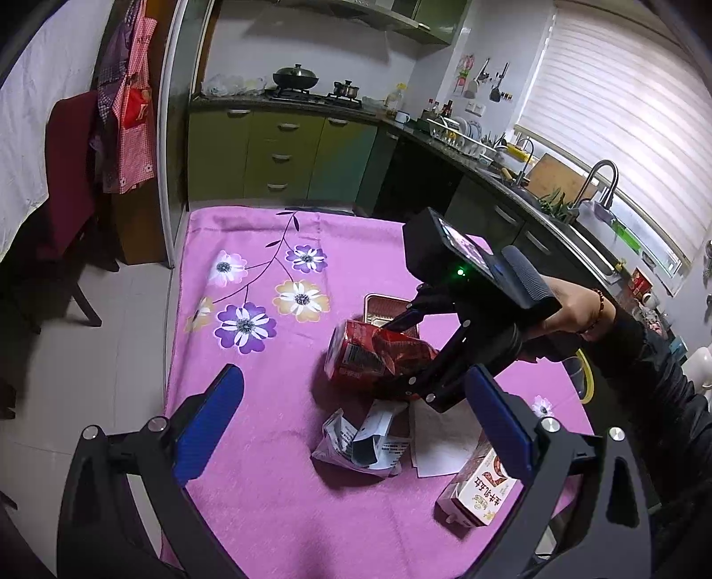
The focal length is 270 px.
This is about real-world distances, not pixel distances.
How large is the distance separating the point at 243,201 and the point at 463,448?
1.935 meters

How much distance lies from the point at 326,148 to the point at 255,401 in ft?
5.947

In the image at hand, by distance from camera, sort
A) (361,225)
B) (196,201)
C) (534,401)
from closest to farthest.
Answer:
(534,401), (361,225), (196,201)

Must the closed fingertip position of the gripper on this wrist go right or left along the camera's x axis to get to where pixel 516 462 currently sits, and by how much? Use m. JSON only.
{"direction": "right", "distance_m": 0.052}

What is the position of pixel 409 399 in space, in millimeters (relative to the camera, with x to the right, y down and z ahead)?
(60, 116, 277)

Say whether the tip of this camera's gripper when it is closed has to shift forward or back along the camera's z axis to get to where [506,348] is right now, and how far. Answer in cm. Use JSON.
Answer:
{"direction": "forward", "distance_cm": 5.2}

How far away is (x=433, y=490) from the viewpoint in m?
0.214

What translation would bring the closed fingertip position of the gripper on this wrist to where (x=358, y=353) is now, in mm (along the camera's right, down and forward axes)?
(5, 22, 117)

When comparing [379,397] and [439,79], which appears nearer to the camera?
[379,397]

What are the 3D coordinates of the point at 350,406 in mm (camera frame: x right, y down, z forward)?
(-3, 118, 267)

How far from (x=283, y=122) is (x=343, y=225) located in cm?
141.9

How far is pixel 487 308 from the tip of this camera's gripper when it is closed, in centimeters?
12.0

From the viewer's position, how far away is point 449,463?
238mm

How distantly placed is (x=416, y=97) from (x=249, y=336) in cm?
241.6

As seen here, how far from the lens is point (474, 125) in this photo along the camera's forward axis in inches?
60.14

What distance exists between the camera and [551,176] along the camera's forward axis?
1.140 meters

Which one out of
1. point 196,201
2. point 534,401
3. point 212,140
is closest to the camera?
point 534,401

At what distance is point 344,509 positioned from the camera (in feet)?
0.612

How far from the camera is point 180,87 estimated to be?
2.977 feet

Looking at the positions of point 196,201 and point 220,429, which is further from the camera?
point 196,201

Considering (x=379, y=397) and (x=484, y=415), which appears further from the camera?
(x=379, y=397)

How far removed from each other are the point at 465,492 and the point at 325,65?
245.9cm

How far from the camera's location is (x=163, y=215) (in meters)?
1.042

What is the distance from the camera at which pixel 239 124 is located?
4.423ft

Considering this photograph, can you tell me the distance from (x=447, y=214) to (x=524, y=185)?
1.832 ft

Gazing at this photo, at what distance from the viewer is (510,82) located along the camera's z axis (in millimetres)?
1195

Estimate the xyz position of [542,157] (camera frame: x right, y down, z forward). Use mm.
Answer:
(1119, -797, 1198)
